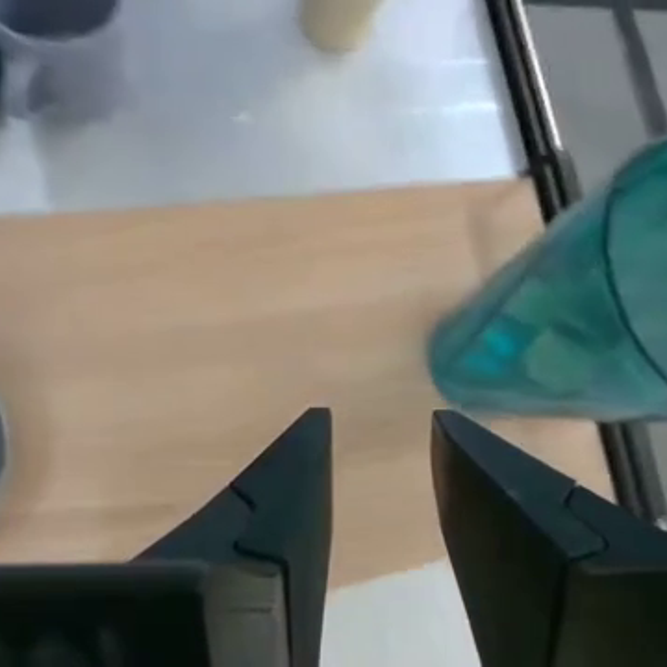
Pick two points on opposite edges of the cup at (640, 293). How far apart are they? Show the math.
Physical span ≈ 8.3 cm
Edges: (639, 418), (642, 151)
Span in the image = sqrt((642 - 639)^2 + (418 - 151)^2) = 267 px
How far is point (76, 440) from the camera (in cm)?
27.0
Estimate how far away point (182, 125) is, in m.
0.476
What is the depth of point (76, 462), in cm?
26.8
